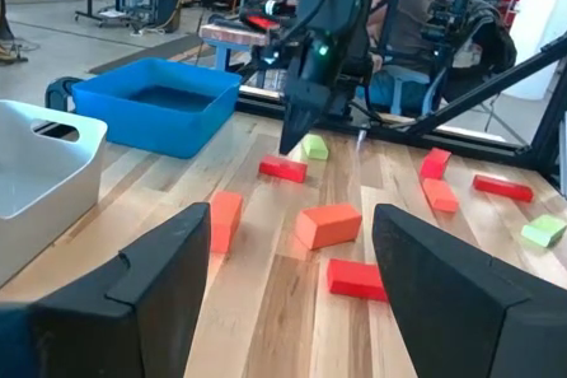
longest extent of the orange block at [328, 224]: 68 mm
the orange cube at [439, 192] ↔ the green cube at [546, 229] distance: 125 mm
